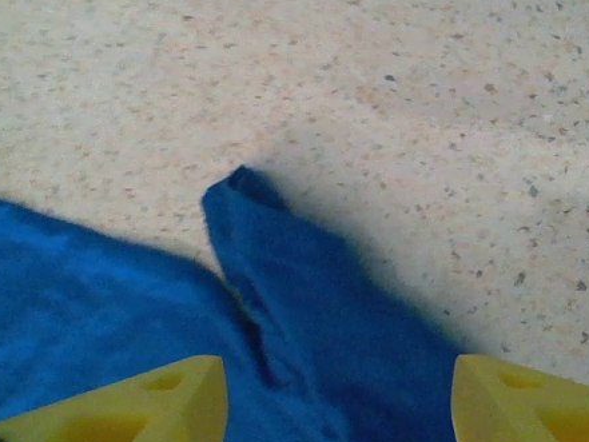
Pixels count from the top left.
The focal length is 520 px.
Input: How far off is the surface at [233, 104] from the surface at [562, 98]? Use centimetres. Number only.
Output: 14.0
Input: Looking at this photo, is the surface at [562, 98] farther from the camera than the surface at [387, 80]?
Output: No
Input: What is the distance between the surface at [548, 295] and the surface at [517, 180], measured point to point? Use centimetres. Number only.
Output: 4.2
Input: Guess how far the surface at [233, 104] is from the lens. Use centimetres. Number only.
Output: 24.1
Input: Please tell me the depth of the surface at [548, 295] as seen from the camera. Use centimetres. Number only.
Output: 18.1
Input: Where along the depth axis is the surface at [517, 180], counting from the camera? Use centimetres. Number only.
Output: 18.6
Input: Distance of the surface at [131, 22] relative to the surface at [486, 138]? Use centimetres. Number only.
Output: 19.0
